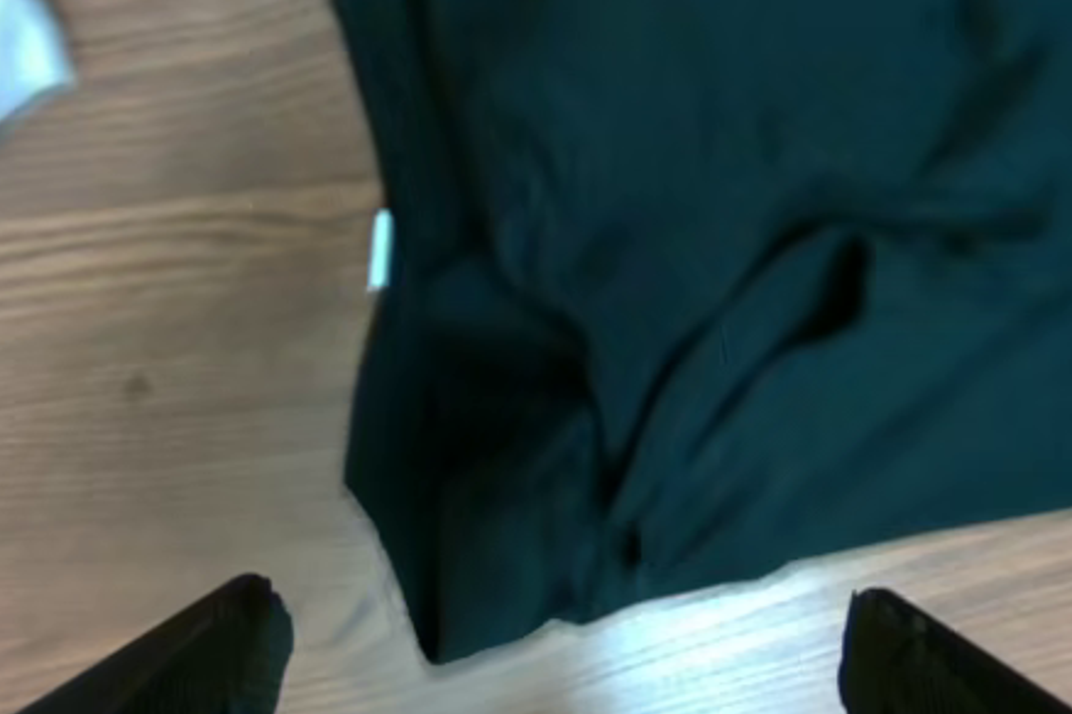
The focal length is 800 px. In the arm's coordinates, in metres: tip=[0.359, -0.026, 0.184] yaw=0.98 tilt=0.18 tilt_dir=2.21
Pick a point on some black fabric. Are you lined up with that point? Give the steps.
Black fabric: pixel (870, 209)
Spot straight below the gripper: (531, 296)
Gap right in the image ≈ 0.109 m
Gap up in the image ≈ 0.029 m
Image right, in the arm's axes = (cos(yaw), sin(yaw)) = (cos(0.98), sin(0.98)) = (0.557, 0.830)
Image up, in the arm's axes = (-sin(yaw), cos(yaw)) = (-0.830, 0.557)
Move = gap right × image right + gap up × image up = 0.109 × (0.557, 0.830) + 0.029 × (-0.830, 0.557) = (0.037, 0.107) m
Goal = tip + move = (0.359, -0.026) + (0.037, 0.107) = (0.396, 0.081) m
Length of the move = √(0.037² + 0.107²) = 0.113 m
Lined up (within 0.02 m)? 0.113 ≥ 0.02, so no
